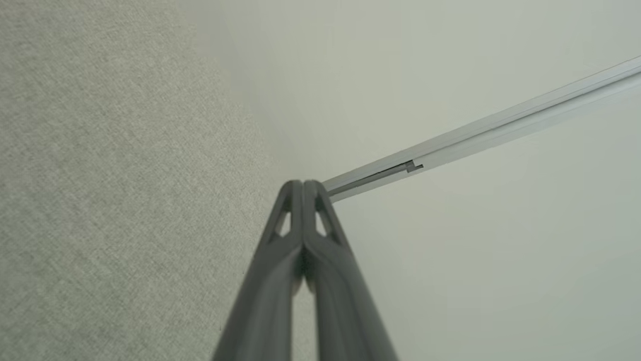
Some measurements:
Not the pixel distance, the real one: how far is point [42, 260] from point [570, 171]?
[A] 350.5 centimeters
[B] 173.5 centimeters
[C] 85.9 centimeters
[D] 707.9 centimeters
[C] 85.9 centimeters
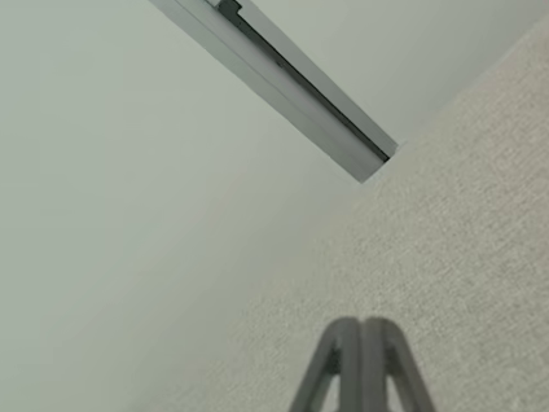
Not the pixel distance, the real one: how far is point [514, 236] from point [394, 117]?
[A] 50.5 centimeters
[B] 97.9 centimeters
[A] 50.5 centimeters
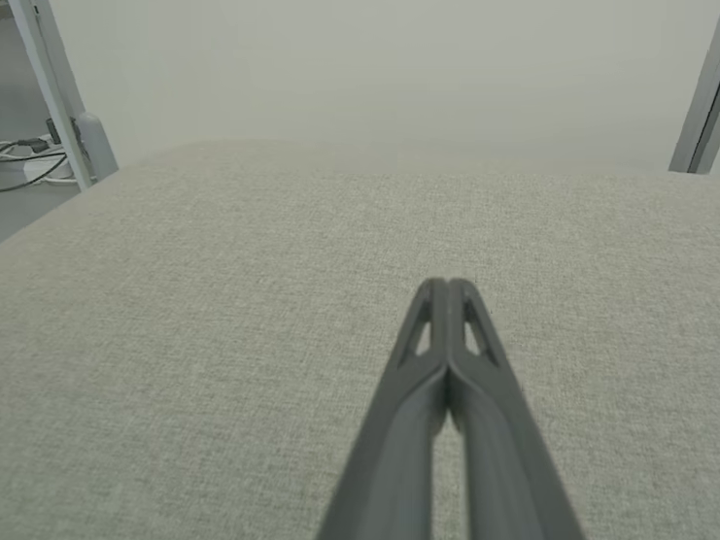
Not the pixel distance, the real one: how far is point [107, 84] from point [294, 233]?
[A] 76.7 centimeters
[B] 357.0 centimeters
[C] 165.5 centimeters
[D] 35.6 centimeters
[A] 76.7 centimeters
